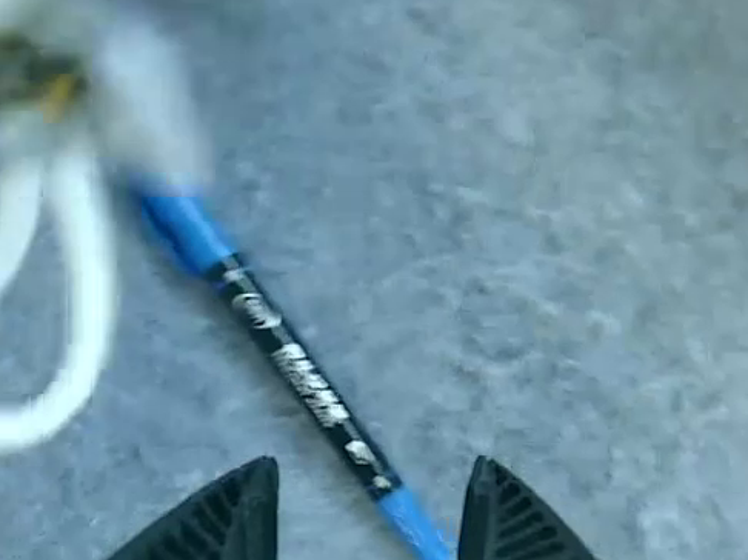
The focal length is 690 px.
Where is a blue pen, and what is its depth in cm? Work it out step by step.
Location: (202, 248)
Edge pixels: (160, 195), (450, 557)
Size in pixels = √((450 - 160)² + (557 - 195)²) = 464 px
Physical size ≈ 12.6 cm
Depth = focal length · physical size / size in pixels = 690 · 12.6 / 464 = 18.7 cm
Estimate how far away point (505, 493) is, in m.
0.117
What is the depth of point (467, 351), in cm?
19.4
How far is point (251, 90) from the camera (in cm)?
19.4
